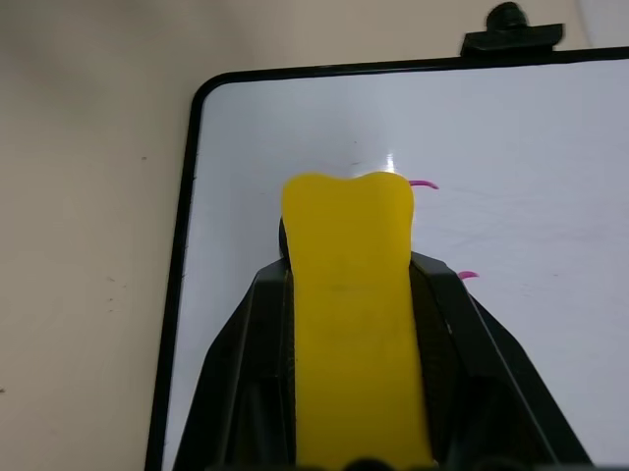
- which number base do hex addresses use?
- Base 16
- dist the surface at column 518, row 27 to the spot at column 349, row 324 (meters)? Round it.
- 0.13 m
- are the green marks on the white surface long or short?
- The marks are pink rather than green, and the visible bits are short.
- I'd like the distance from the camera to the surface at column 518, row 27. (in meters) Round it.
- 0.14 m
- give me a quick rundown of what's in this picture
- A black gripper holds a yellow object in front of a black-framed whiteboard with a couple of short pink marks, with a plain beige surface around it.
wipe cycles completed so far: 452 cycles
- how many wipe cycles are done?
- 452 cycles
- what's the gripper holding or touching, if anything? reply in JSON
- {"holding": "yellow object with a wavy top edge"}
